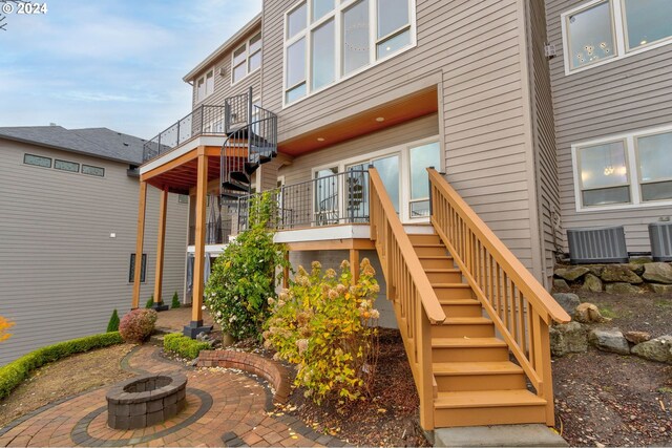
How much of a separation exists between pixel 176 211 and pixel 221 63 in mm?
6595

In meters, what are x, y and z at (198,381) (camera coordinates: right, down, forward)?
(-1.98, 2.28, 4.84)

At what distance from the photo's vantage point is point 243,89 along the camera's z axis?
12.3 metres

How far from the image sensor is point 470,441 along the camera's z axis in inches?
100

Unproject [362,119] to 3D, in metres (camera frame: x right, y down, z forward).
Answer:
(0.55, -2.17, 6.93)

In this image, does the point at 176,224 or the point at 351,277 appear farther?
the point at 176,224

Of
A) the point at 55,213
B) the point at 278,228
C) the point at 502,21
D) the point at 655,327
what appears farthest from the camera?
the point at 55,213

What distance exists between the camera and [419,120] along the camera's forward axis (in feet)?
22.1

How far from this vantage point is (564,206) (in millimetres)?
6820

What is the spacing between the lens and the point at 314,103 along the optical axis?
761cm

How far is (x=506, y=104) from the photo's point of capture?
487cm

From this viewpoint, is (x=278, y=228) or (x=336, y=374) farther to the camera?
(x=278, y=228)

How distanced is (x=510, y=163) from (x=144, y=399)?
541cm

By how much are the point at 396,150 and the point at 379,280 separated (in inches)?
109

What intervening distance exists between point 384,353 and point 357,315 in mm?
1423

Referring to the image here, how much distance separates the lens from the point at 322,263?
7324 millimetres

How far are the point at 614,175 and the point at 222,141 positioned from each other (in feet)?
27.3

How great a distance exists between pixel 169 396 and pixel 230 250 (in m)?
3.17

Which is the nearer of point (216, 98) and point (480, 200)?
point (480, 200)

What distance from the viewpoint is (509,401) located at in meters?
2.83

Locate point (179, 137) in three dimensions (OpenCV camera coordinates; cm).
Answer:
(-442, -242, 943)

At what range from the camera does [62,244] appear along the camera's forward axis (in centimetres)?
1167

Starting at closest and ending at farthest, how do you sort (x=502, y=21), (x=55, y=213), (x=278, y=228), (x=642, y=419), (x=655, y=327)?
(x=642, y=419) → (x=655, y=327) → (x=502, y=21) → (x=278, y=228) → (x=55, y=213)
